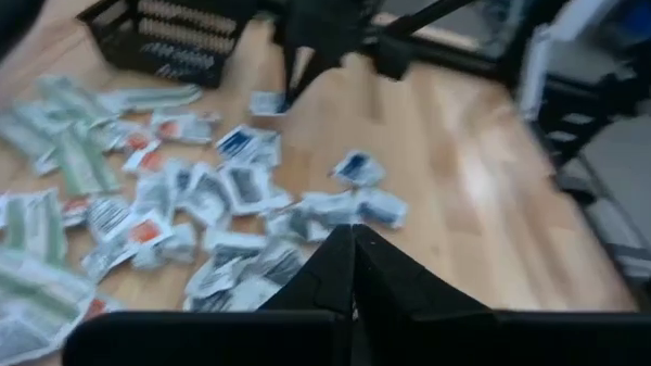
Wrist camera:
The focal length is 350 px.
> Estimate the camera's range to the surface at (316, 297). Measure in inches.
2.5 in
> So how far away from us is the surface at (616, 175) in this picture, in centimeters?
212.4 cm
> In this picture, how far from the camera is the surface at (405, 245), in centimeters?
30.8 cm
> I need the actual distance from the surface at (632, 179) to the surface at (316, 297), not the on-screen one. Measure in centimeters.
279.3 cm
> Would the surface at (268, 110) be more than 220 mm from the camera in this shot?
yes
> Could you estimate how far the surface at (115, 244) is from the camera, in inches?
9.4 in
